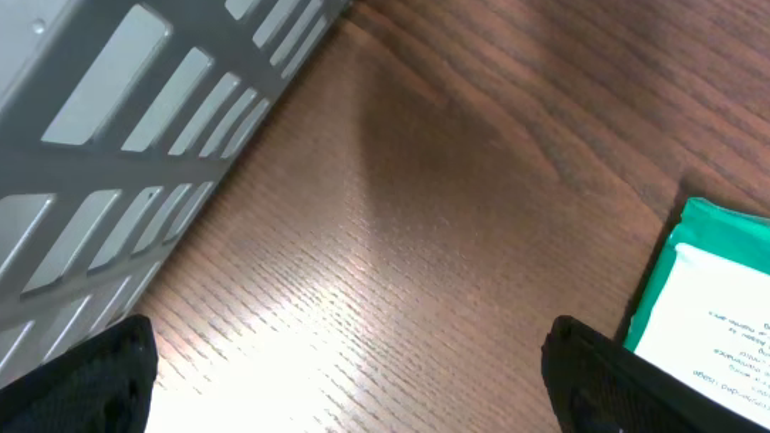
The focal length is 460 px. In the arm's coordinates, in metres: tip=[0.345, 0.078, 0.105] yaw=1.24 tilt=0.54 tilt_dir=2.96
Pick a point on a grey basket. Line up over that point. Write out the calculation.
Grey basket: at (23, 232)
Spot straight below the gripper: (368, 272)
Gap right in the image ≈ -0.074 m
Gap up in the image ≈ 0.022 m
Image right, in the arm's axes = (cos(yaw), sin(yaw)) = (cos(1.24), sin(1.24)) = (0.325, 0.946)
Image up, in the arm's axes = (-sin(yaw), cos(yaw)) = (-0.946, 0.325)
Move = gap right × image right + gap up × image up = -0.074 × (0.325, 0.946) + 0.022 × (-0.946, 0.325) = (-0.045, -0.063) m
Goal = tip + move = (0.345, 0.078) + (-0.045, -0.063) = (0.300, 0.015) m
Distance to move = √((-0.045)² + (-0.063)²) = 0.077 m
Lined up before the move (within 0.02 m)? 0.077 ≥ 0.02, so no
